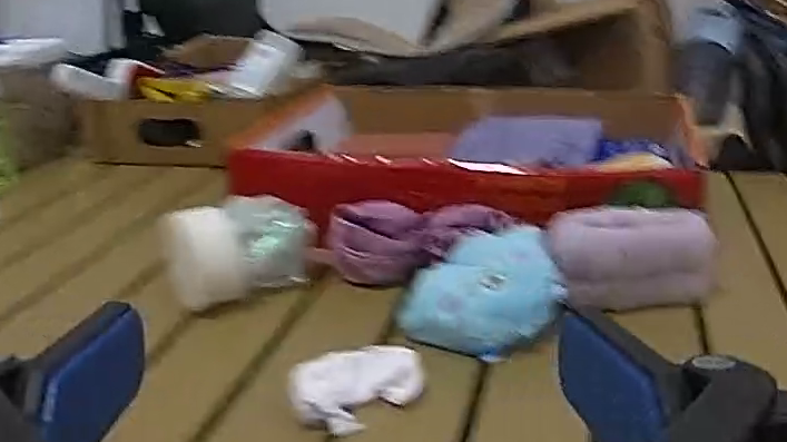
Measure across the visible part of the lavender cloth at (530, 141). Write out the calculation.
Actual size: about 12.3 cm
Endpoints: (455, 141), (600, 141)
Size in pixels = 600 - 455 = 145 px
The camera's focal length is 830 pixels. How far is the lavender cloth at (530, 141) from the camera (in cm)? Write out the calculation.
Depth = focal length * actual size / size in pixels = 830 * 12.3 / 145 = 70.4 cm
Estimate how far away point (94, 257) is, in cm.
58.7
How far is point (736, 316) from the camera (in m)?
0.439
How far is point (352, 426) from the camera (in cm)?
36.3
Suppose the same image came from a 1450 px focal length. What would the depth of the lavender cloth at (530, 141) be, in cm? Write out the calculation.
Depth = focal length * actual size / size in pixels = 1450 * 12.3 / 145 = 123.0 cm
